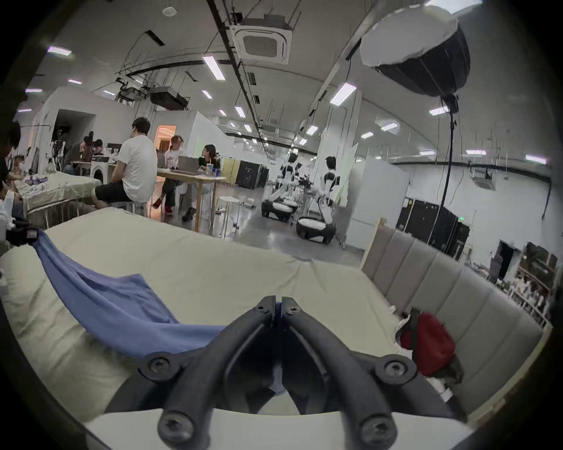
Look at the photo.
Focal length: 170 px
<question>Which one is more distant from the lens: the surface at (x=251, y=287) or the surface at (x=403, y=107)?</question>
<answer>That's the surface at (x=403, y=107).</answer>
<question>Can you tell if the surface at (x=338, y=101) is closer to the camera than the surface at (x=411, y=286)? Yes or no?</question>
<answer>No</answer>
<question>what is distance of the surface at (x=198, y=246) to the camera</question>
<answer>Its depth is about 2.7 ft.</answer>
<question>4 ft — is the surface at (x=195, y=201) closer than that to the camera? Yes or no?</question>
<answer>No</answer>
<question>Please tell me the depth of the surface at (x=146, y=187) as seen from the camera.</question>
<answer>Depth: 4.2 ft.</answer>
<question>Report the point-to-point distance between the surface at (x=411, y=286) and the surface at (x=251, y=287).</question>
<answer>Roughly 2.4 ft.</answer>
